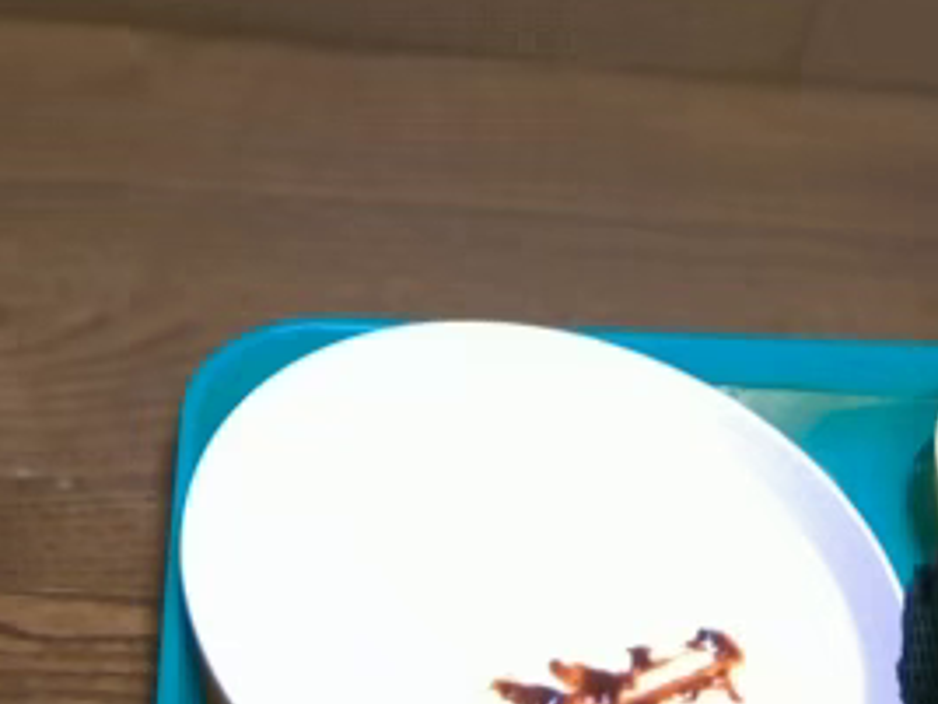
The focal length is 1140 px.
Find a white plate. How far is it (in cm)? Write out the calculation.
Pixel: (488, 502)
Opposite edges: (183, 569), (887, 569)
Apparent span = 887 - 183 = 704 px
Actual span: about 18.5 cm
Distance from the camera = focal length * actual span / apparent span = 1140 * 18.5 / 704 = 30.0 cm
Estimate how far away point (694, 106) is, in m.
0.603
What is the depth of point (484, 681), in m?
0.277
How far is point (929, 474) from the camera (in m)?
0.362
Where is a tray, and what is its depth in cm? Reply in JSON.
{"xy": [848, 394], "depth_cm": 39.3}
